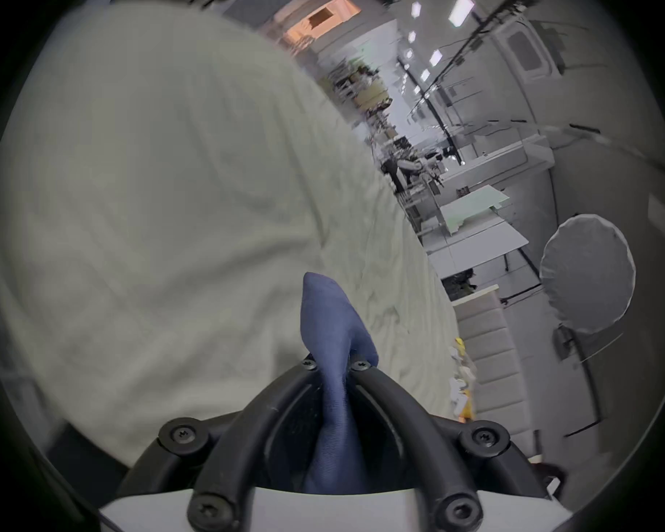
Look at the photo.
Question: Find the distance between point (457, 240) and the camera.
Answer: It's about 338 cm away.

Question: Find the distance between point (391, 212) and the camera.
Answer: It's about 75 cm away.

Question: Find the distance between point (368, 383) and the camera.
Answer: It's about 8 cm away.

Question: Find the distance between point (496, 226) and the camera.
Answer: It's about 287 cm away.

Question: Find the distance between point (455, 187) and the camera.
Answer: It's about 487 cm away.

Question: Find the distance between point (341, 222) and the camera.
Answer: It's about 37 cm away.

